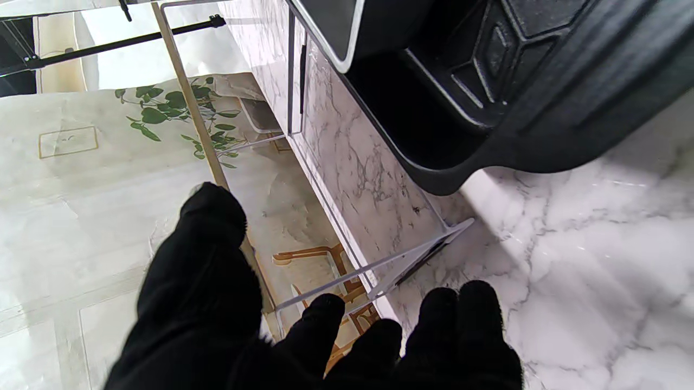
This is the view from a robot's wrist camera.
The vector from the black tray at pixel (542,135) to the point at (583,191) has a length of 7 cm.
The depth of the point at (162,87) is 95 cm.
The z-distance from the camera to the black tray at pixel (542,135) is 12 cm.
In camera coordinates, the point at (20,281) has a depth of 60 cm.
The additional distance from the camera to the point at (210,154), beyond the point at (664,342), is 9 cm.
